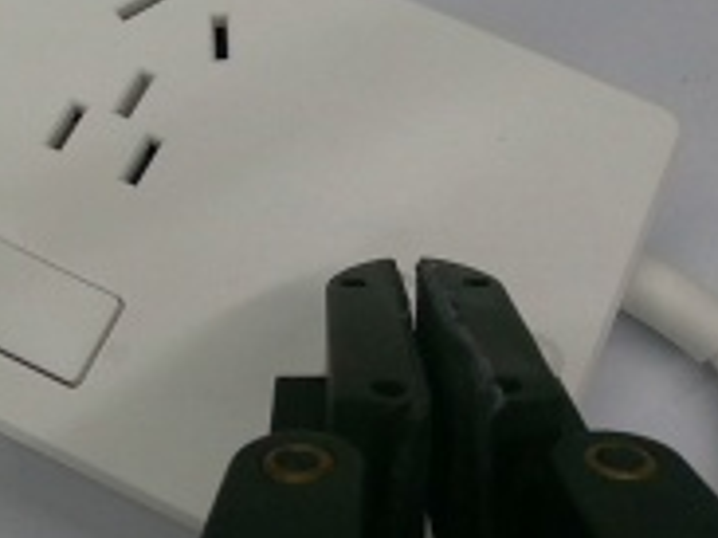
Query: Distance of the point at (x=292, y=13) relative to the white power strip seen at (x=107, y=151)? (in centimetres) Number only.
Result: 3.6
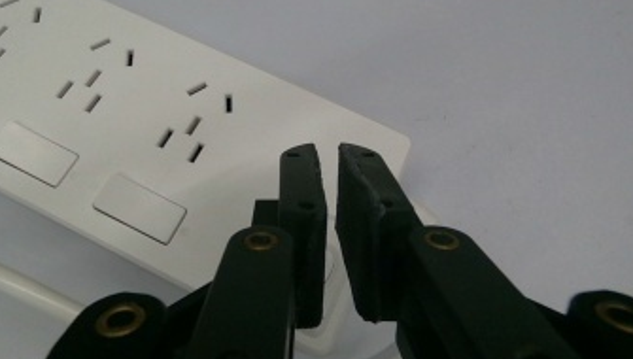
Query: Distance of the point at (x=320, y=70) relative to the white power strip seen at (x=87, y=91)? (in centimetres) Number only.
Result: 10.0
